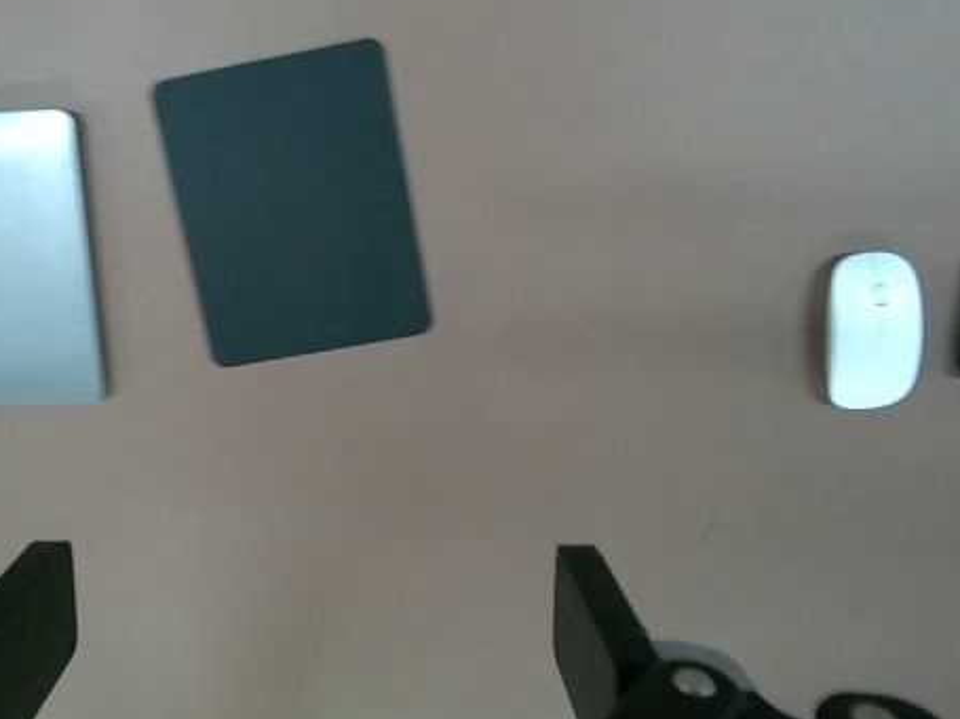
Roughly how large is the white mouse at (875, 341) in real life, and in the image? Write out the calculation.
Real span ≈ 11.1 cm
Endpoints: (875, 251), (875, 407)
Apparent span = 407 − 251 = 156 px
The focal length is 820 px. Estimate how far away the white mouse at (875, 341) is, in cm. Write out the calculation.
Depth = focal length × real span ÷ apparent span = 820 × 11.1 ÷ 156 = 58.3 cm
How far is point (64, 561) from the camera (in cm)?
14.7
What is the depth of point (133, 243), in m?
0.583
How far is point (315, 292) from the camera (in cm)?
58.3
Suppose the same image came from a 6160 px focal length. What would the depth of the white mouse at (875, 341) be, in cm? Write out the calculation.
Depth = focal length × real span ÷ apparent span = 6160 × 11.1 ÷ 156 = 438.3 cm
